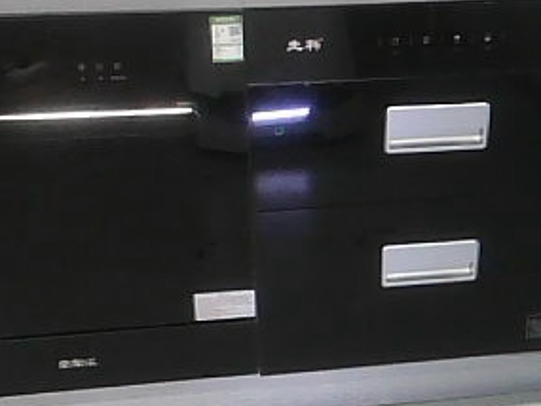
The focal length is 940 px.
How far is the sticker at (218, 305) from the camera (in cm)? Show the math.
Physical size: about 9.8 cm
Opposite edges: (193, 307), (254, 303)
Apparent size = sqrt((254 - 193)^2 + (307 - 303)^2) = 61 px
Depth = focal length * physical size / apparent size = 940 * 9.8 / 61 = 151.0 cm
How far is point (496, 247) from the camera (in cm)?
156.8
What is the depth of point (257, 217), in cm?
146.6
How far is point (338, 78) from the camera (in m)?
1.386
